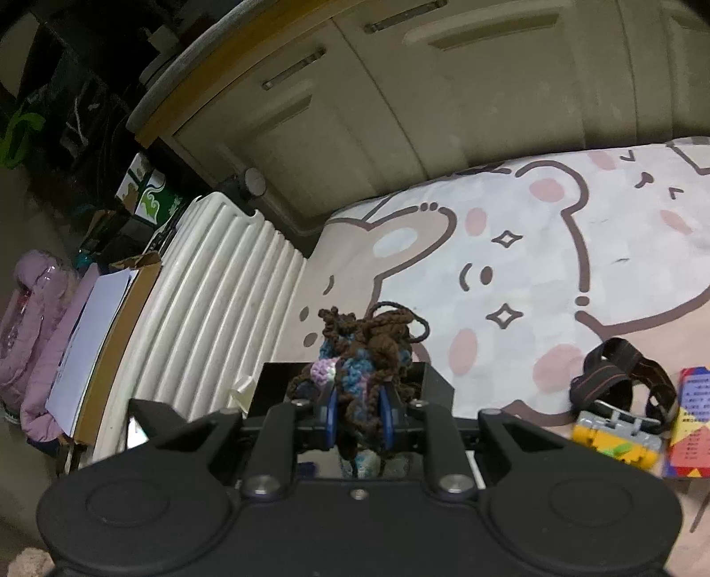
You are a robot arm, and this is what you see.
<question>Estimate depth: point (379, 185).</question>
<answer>520mm</answer>
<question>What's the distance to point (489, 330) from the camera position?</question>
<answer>310mm</answer>
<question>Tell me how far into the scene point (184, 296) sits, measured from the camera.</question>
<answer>357mm</answer>
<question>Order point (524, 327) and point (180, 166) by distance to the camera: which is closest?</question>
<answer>point (524, 327)</answer>
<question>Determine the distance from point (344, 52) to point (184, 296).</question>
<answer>369mm</answer>
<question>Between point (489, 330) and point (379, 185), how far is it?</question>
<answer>327mm</answer>
